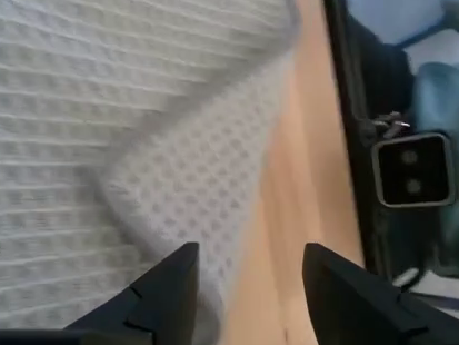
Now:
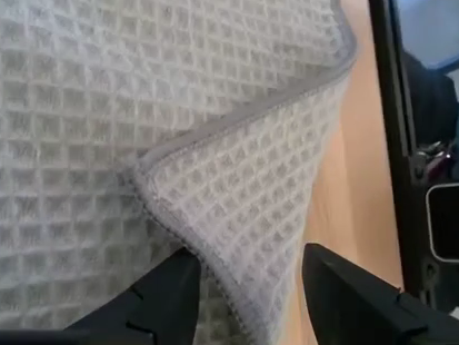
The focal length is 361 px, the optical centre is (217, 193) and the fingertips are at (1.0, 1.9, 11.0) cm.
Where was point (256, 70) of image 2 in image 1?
[210, 55]
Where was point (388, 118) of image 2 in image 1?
[340, 87]
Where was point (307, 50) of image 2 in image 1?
[255, 35]
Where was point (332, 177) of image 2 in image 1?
[292, 139]
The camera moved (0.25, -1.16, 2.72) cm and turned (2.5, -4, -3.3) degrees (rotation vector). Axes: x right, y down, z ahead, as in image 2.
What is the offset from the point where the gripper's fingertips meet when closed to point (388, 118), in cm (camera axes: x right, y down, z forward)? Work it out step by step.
In image 1: (340, 87)
Lens distortion: small
Without the rotation = (340, 87) rotated by (-2.5, 4, 3.3) degrees = (373, 109)
Shift in x = 373 - 388 = -15 px
Pixels from centre = 373 - 217 = 156 px
Depth = (focal length * move right - pixels from centre * move ahead) / shift = (361 * 0.25 - 156 * 2.72) / (-15) = (90.25 - 424.32) / (-15) = -334.07 / (-15) = 22.3 cm
Right of the camera = (x - centre x) * depth / focal length = (388 - 217) * 22.3 / 361 = 10.6 cm
Down from the camera = (y - centre y) * depth / focal length = (118 - 193) * 22.3 / 361 = -4.6 cm
From the fingertips = (right, down, depth) - fingertips = (10.6, -4.6, 22.3) - (1.0, 1.9, 11.0) = (9.6, -6.5, 11.3) cm
Would the fingertips close on that exact spot? no
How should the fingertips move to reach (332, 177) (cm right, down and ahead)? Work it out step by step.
In image 1: (292, 139)
Lens distortion: small
Without the rotation = (292, 139) rotated by (-2.5, 4, 3.3) degrees = (321, 159)
Shift in y = 159 - 177 = -18 px
Pixels from centre = 159 - 193 = -34 px
Depth = (focal length * move down - pixels from centre * move ahead) / shift = (361 * (-1.16) - (-34) * 2.72) / (-18) = (-418.76 - (-92.48)) / (-18) = -326.28 / (-18) = 18.1 cm
Right of the camera = (x - centre x) * depth / focal length = (332 - 217) * 18.1 / 361 = 5.8 cm
Down from the camera = (y - centre y) * depth / focal length = (177 - 193) * 18.1 / 361 = -0.8 cm
From the fingertips = (right, down, depth) - fingertips = (5.8, -0.8, 18.1) - (1.0, 1.9, 11.0) = (4.8, -2.7, 7.1) cm
Would the fingertips close on that exact spot? no
